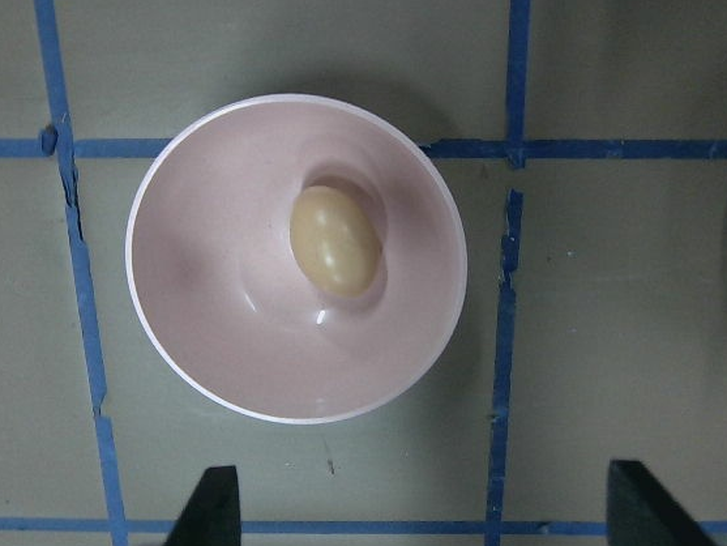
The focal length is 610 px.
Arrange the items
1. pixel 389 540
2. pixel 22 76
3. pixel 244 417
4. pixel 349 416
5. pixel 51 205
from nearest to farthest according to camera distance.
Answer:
pixel 349 416 → pixel 22 76 → pixel 51 205 → pixel 244 417 → pixel 389 540

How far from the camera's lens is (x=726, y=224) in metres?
0.318

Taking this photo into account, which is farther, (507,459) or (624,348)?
(507,459)

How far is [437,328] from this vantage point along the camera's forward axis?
0.274 m

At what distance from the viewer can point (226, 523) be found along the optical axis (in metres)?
0.135

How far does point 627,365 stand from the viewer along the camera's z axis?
347 millimetres

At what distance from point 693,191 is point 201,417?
30.2 centimetres

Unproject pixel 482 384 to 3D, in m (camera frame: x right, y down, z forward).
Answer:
(0.069, 0.065, 0.353)

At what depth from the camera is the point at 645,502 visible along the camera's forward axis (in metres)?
0.124

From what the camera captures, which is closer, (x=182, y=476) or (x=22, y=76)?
(x=22, y=76)

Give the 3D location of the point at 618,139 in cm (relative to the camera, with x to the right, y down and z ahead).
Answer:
(13.0, -6.8, 30.6)

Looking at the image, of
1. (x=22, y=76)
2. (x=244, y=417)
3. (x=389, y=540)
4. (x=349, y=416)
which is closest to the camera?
(x=349, y=416)

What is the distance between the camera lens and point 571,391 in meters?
0.353

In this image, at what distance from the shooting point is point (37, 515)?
0.388 metres

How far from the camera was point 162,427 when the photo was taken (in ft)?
1.202

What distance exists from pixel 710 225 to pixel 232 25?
0.267m

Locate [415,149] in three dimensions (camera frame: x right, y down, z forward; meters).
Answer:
(0.021, -0.050, 0.242)

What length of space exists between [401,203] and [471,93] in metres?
0.066

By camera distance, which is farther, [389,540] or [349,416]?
[389,540]

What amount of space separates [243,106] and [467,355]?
0.629 feet

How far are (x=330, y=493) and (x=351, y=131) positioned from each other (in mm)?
230

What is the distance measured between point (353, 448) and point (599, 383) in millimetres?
151

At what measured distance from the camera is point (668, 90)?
29.8cm
